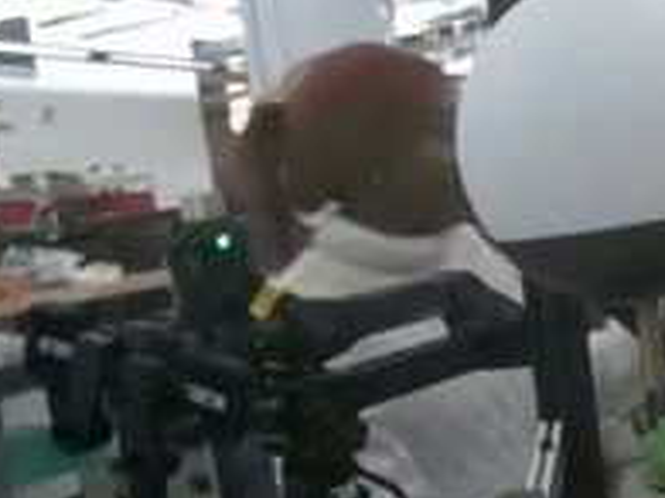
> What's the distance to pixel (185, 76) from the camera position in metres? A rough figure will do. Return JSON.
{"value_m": 5.7}
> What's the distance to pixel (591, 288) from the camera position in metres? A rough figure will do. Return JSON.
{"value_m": 0.6}
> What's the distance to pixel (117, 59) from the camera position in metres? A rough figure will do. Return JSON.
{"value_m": 5.6}
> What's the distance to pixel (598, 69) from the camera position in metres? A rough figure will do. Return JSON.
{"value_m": 0.6}
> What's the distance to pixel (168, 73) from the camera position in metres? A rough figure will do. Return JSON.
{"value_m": 5.7}
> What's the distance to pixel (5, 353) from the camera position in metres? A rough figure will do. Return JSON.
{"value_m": 3.9}
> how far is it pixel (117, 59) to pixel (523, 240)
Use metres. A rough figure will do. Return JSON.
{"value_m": 5.2}
